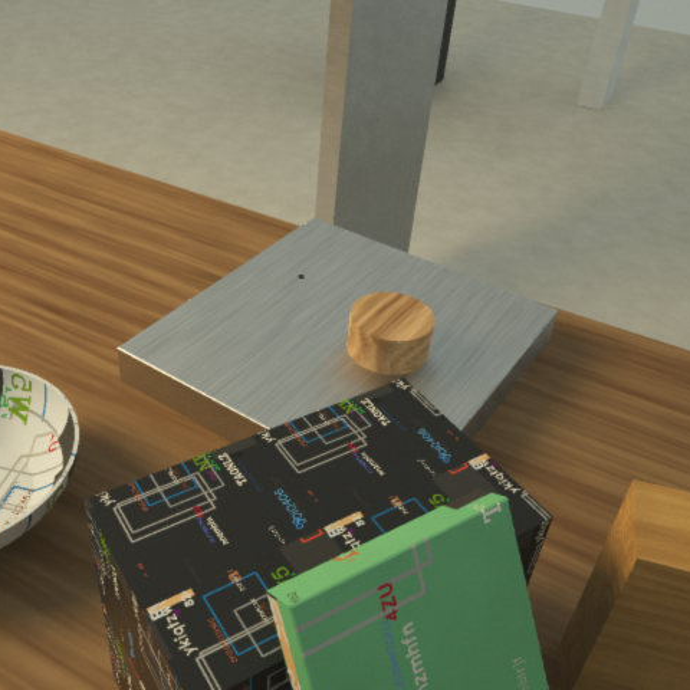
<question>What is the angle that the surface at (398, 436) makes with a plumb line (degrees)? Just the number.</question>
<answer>90</answer>
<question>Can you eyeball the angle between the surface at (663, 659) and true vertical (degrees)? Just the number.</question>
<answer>0</answer>
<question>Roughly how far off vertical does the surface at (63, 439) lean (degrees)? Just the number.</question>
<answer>32</answer>
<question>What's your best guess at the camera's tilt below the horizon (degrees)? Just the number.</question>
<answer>37</answer>
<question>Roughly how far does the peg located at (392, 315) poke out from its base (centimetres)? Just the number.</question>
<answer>2</answer>
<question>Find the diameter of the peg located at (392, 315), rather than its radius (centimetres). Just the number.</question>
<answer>4</answer>
